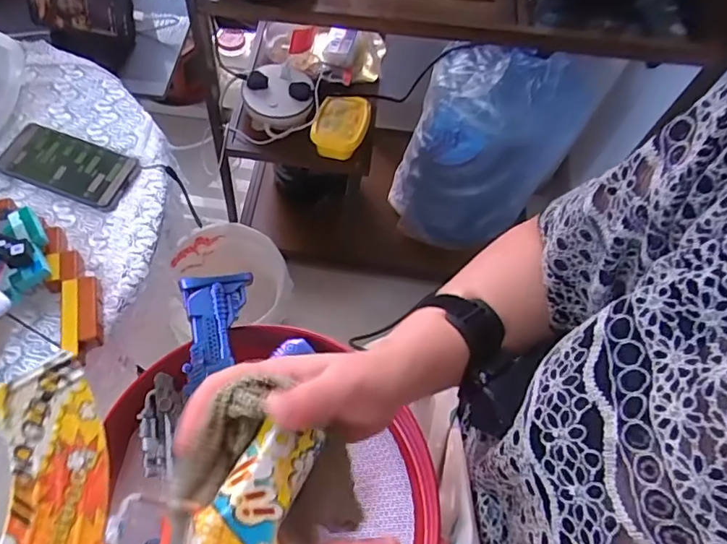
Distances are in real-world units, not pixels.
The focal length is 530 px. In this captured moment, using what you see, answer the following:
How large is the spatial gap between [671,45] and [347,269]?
67.0 centimetres

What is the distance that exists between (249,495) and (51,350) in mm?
314

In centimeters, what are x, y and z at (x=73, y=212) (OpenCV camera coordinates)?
(-31.7, -6.5, 53.9)

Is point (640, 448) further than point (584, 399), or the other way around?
point (584, 399)

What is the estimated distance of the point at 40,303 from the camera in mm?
487

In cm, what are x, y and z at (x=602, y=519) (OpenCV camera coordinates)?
(10.6, 11.2, 26.3)

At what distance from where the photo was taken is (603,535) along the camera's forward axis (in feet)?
0.86

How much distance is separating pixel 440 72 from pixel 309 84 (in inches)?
7.89

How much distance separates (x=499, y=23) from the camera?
585 mm

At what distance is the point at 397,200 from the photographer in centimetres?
108.5

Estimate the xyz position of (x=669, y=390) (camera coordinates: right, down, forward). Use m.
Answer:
(0.126, 0.050, 0.248)

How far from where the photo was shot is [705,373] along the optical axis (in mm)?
234

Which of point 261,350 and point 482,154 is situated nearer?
point 261,350

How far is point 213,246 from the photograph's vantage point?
969mm

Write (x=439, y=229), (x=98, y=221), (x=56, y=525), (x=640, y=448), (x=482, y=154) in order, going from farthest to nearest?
(x=439, y=229), (x=482, y=154), (x=98, y=221), (x=640, y=448), (x=56, y=525)

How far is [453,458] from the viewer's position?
0.48 meters

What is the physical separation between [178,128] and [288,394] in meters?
1.10

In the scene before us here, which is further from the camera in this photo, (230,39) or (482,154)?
(230,39)

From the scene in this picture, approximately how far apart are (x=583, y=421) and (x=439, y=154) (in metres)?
0.69

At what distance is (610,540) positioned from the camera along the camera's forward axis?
0.845 ft

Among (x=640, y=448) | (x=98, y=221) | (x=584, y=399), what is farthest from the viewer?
(x=98, y=221)

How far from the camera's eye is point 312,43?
86.6 centimetres

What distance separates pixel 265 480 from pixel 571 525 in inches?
5.92
